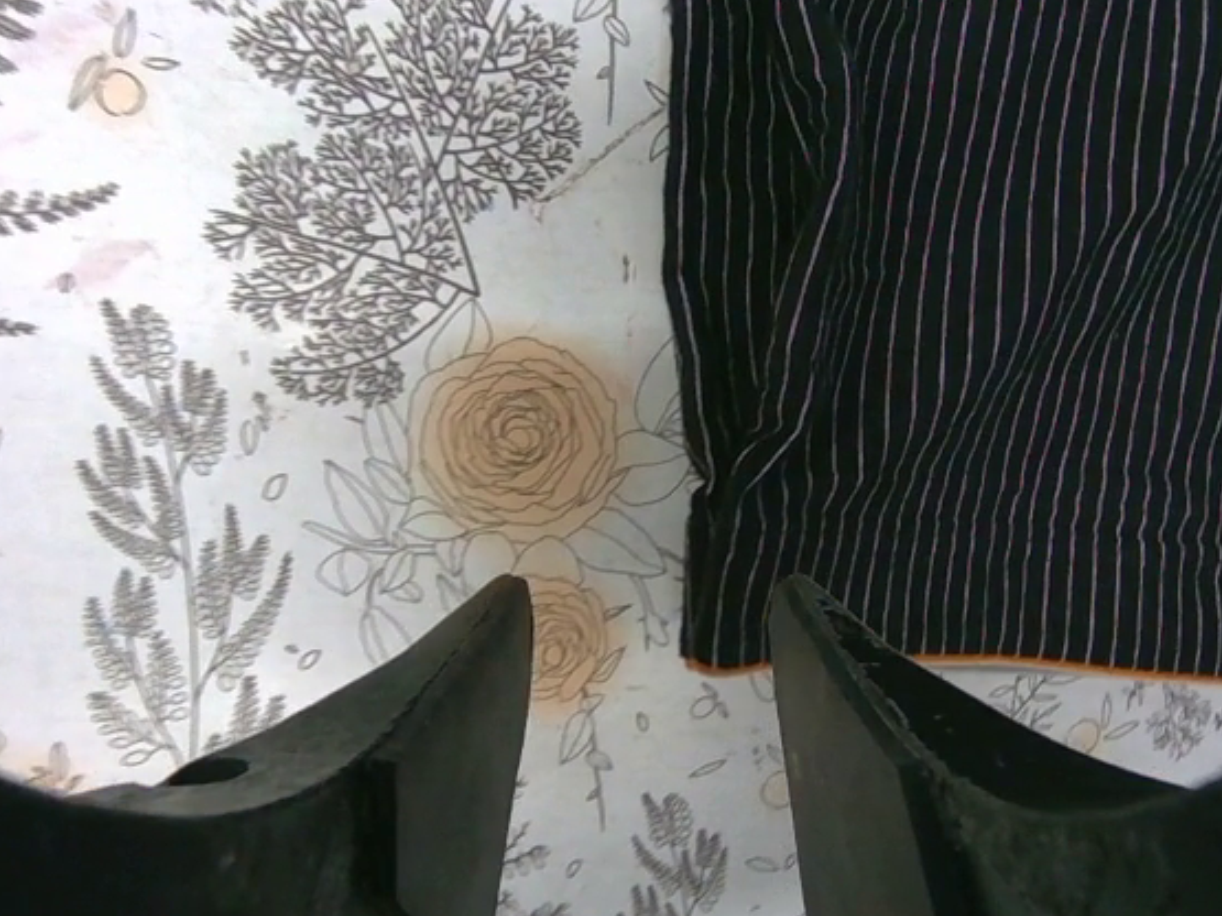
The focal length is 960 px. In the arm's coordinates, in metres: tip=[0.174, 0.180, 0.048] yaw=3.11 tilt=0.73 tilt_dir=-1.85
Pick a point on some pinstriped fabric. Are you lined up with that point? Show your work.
Pinstriped fabric: pixel (1044, 150)
Spot straight below the gripper: (602, 533)
Error right in the picture: about 0.092 m
Error up in the picture: about 0.077 m
Picture right, in the arm's axes = (cos(yaw), sin(yaw)) = (cos(3.11), sin(3.11)) = (-1.000, 0.032)
Picture up, in the arm's axes = (-sin(yaw), cos(yaw)) = (-0.032, -1.000)
Move = error right * picture right + error up * picture up = 0.092 * (-1.000, 0.032) + 0.077 * (-0.032, -1.000) = (-0.094, -0.074) m
Target = tip + move = (0.174, 0.180) + (-0.094, -0.074) = (0.080, 0.106) m
Length of the move = sqrt((-0.094)^2 + (-0.074)^2) = 0.120 m
Lined up (within 0.02 m)? 0.120 >= 0.02, so no
